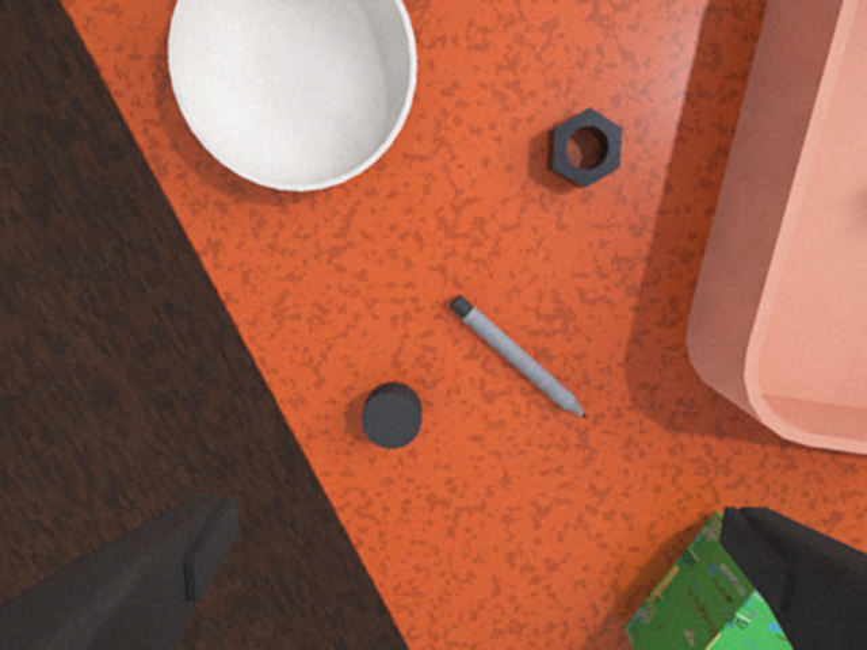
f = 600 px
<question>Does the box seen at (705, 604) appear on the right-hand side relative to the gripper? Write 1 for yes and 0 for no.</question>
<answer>1</answer>
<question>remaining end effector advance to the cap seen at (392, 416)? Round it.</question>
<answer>~24 cm</answer>
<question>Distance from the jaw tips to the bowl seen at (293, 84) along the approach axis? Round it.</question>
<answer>~26 cm</answer>
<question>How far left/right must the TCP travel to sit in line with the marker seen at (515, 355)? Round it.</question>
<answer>right 4 cm</answer>
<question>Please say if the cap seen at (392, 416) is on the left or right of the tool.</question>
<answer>left</answer>
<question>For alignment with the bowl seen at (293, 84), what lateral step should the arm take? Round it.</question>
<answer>left 9 cm</answer>
